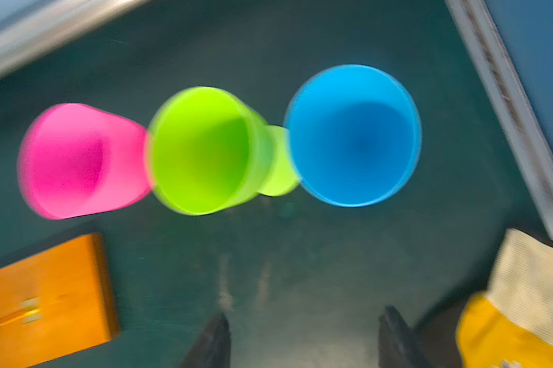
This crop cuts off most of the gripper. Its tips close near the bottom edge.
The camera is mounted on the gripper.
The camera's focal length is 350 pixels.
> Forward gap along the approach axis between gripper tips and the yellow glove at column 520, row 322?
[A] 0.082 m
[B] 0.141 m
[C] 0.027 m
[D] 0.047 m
B
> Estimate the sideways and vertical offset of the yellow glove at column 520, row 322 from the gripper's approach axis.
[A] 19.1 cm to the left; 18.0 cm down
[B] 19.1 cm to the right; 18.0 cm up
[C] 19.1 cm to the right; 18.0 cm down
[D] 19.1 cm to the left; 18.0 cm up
C
